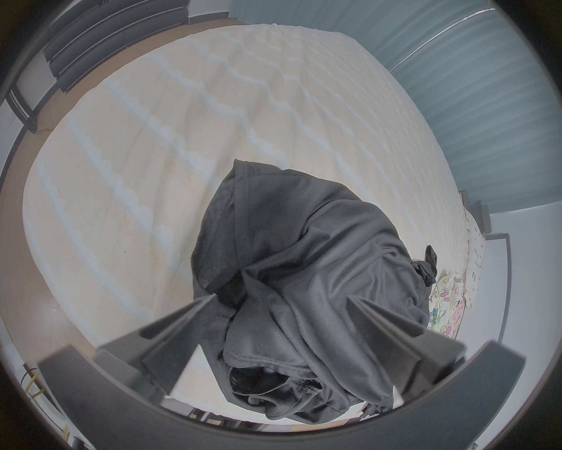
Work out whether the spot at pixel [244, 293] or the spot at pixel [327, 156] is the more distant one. the spot at pixel [327, 156]
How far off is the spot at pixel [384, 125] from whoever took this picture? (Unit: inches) 12 inches
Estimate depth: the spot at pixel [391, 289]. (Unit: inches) 9 inches
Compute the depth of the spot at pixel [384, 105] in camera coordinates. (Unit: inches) 13 inches
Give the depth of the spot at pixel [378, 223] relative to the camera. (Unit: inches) 8 inches
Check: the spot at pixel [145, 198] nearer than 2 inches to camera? no
